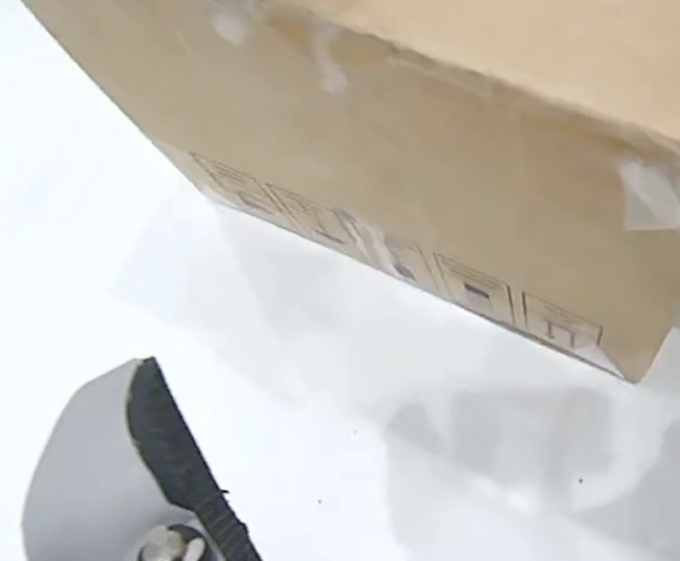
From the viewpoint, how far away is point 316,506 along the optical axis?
0.882 feet

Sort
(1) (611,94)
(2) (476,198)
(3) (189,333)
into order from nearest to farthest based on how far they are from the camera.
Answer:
1. (1) (611,94)
2. (2) (476,198)
3. (3) (189,333)

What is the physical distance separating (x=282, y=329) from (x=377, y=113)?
0.499 feet

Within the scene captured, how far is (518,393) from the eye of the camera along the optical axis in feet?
0.857

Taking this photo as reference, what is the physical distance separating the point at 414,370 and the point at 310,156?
104 mm

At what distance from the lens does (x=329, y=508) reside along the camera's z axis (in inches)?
10.50

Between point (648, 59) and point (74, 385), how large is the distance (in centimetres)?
29.1

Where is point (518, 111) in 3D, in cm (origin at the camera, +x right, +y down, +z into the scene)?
(3.9, -3.8, 14.1)

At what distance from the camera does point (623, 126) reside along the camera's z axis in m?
0.124

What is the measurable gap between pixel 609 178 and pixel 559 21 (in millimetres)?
36

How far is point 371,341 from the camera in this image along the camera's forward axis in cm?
29.2

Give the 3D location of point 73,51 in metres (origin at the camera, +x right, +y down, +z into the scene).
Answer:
(-0.090, -0.077, 0.253)

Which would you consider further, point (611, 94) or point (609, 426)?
point (609, 426)

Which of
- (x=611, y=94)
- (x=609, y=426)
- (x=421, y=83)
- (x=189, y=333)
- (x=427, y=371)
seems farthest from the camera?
(x=189, y=333)

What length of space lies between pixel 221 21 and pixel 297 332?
15.3 centimetres

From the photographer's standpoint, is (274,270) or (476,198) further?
(274,270)

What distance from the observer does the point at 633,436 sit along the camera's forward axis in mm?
238

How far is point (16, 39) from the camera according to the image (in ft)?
1.431

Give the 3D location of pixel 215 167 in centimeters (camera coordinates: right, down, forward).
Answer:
(-5.0, -4.6, 29.1)

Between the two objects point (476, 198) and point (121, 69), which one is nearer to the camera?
point (476, 198)

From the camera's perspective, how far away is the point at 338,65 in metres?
0.168

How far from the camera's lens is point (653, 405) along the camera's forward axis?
0.789ft
